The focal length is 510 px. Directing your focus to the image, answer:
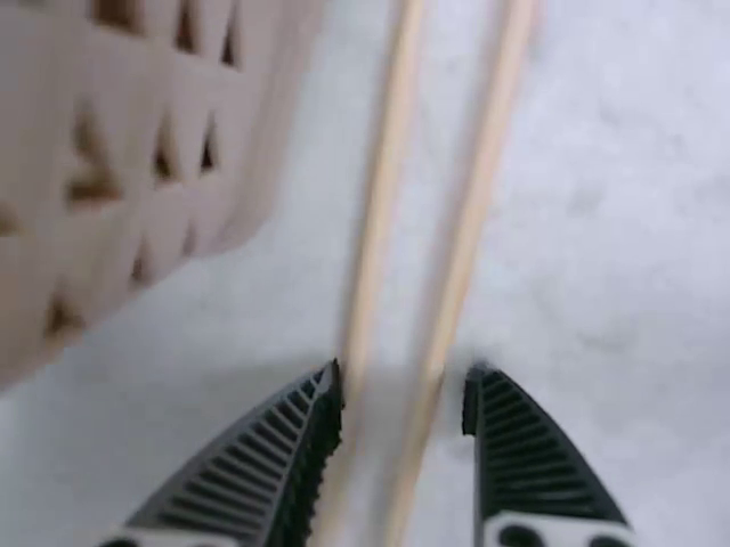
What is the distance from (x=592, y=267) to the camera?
11.2 centimetres

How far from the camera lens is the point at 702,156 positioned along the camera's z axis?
103 mm

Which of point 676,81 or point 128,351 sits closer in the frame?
point 676,81

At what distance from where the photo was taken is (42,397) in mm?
128

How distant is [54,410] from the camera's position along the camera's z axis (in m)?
0.13

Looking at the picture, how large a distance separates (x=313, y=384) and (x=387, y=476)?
0.127 ft

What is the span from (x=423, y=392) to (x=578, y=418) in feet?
0.13

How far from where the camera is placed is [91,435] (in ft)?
0.43

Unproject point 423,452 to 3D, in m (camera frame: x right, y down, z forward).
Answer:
(0.015, 0.045, 0.131)

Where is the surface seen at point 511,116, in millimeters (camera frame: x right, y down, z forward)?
(29, -31, 101)

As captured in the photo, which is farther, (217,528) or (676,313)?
(676,313)

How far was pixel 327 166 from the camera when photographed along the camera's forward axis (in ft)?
0.35

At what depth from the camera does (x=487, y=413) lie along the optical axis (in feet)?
0.34

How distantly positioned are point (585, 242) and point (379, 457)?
7.3 cm

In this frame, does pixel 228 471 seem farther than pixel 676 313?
No

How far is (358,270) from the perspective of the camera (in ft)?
0.37

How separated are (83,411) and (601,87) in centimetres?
13.8
